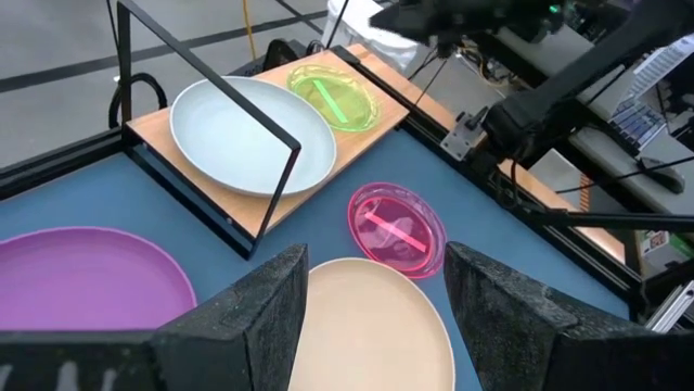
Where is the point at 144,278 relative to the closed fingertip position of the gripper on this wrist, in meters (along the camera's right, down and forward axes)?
(-0.202, 0.056, 0.217)

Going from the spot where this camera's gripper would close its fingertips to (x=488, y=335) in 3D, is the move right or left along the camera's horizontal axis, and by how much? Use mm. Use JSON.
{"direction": "right", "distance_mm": 23}

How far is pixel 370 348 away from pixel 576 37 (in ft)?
3.08

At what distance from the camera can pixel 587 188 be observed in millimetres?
818

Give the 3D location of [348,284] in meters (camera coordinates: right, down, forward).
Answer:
(-0.002, 0.097, 0.400)

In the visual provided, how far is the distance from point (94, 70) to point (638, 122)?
6.830 ft

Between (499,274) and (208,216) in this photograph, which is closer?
(499,274)

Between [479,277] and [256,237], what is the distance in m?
0.30

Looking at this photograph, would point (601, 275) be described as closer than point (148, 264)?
No

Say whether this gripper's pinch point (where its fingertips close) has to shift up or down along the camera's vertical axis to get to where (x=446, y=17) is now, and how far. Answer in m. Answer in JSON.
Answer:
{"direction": "up", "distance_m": 0.215}

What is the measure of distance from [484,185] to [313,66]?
1.221 feet

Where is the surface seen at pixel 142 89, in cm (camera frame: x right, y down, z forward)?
(-86.4, -45.4, 145.0)

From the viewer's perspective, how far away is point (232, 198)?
1.235ft

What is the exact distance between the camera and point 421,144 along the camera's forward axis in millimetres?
666

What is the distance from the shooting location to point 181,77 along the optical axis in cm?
173.8

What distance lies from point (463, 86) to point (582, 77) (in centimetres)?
245.2

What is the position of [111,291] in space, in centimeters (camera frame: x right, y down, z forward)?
(-21.4, 8.3, 31.1)

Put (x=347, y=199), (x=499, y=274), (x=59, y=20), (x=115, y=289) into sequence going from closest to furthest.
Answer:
(x=499, y=274) < (x=115, y=289) < (x=347, y=199) < (x=59, y=20)

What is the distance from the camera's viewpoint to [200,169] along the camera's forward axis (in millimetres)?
357

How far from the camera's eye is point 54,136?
4.222 ft

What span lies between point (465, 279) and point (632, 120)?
1224mm

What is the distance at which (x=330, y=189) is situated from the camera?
0.51 meters

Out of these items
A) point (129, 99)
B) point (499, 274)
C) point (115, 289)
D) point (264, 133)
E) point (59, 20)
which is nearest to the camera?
point (499, 274)

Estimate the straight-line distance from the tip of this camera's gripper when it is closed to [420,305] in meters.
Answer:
0.33

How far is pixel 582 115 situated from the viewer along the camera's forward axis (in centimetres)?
83.7

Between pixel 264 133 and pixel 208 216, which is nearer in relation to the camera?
pixel 208 216

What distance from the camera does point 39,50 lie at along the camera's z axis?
150.0cm
